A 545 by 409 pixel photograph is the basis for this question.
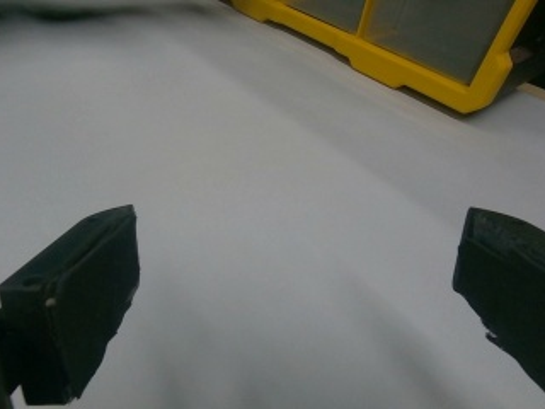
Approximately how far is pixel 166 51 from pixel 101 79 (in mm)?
77

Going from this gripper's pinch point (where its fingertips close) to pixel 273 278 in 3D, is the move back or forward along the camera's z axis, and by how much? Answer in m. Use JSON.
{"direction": "forward", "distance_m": 0.061}

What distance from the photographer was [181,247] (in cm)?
18.0

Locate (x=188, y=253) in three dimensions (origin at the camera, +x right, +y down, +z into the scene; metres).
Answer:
(-0.041, 0.024, 0.178)

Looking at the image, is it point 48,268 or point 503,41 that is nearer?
point 48,268

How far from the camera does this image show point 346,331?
0.523 feet

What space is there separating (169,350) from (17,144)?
168mm

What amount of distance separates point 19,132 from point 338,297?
21.8cm

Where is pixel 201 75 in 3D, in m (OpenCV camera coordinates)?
(-0.061, -0.111, 0.317)

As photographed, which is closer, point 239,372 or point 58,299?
point 58,299

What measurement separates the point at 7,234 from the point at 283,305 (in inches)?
5.31

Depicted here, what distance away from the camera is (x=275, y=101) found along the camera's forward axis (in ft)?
0.99

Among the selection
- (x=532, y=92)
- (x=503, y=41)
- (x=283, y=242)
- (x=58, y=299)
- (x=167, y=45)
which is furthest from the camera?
(x=532, y=92)

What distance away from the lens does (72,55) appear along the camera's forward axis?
314 millimetres

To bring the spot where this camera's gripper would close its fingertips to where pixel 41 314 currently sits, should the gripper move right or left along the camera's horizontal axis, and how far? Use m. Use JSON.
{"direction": "left", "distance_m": 0.042}

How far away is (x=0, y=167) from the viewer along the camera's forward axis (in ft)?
0.67

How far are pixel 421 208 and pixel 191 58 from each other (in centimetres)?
24.2

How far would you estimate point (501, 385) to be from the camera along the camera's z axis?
15.1 centimetres

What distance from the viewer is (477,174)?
261mm

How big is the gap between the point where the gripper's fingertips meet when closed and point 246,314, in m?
0.06

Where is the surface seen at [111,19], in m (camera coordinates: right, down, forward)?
(-0.172, -0.197, 0.386)

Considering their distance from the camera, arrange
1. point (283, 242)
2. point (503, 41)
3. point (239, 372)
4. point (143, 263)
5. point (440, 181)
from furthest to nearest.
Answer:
1. point (503, 41)
2. point (440, 181)
3. point (283, 242)
4. point (143, 263)
5. point (239, 372)

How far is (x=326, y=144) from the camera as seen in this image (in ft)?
0.87

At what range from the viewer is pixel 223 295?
0.16 m

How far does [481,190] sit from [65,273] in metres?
0.25

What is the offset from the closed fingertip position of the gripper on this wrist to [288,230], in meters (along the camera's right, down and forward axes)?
(0.004, 0.008, 0.085)

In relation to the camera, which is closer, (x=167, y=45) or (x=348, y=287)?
(x=348, y=287)
